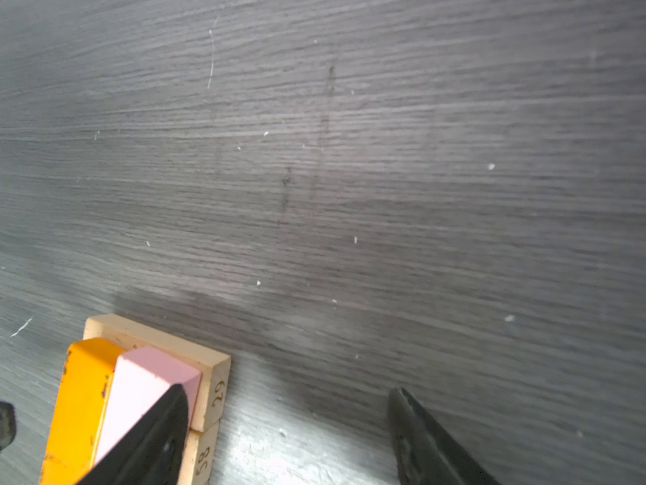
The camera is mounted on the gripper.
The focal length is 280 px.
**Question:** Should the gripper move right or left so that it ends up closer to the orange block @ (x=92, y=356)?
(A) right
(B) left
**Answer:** (B)

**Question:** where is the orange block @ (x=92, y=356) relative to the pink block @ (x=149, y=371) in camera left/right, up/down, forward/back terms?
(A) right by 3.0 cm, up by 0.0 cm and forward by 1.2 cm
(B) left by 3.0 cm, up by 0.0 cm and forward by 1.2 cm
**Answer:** (B)

